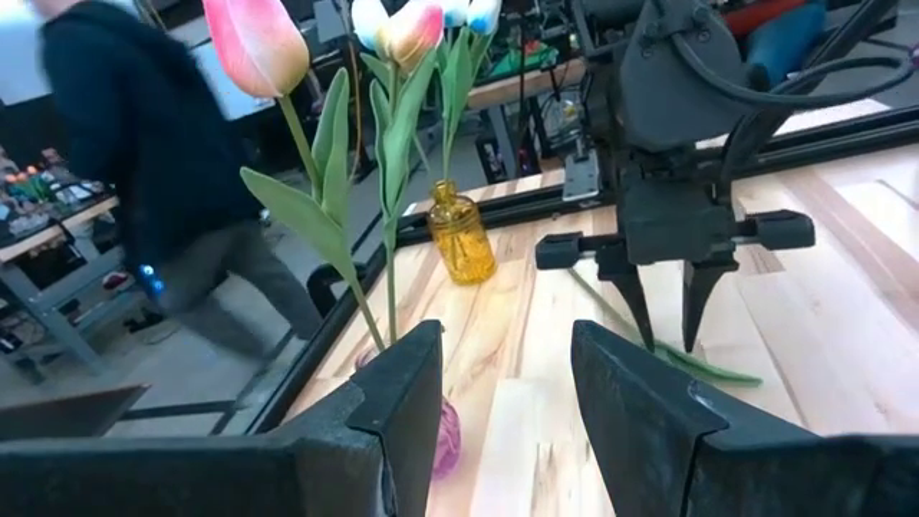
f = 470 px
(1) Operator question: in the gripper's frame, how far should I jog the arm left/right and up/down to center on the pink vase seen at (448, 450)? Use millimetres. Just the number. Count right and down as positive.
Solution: (-22, 192)
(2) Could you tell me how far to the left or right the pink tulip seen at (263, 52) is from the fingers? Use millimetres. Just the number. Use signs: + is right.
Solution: -88
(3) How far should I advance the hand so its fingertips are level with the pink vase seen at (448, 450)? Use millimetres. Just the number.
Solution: 179
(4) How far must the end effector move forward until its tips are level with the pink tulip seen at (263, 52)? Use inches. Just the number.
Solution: 3.8
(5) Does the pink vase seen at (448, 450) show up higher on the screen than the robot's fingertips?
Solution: no
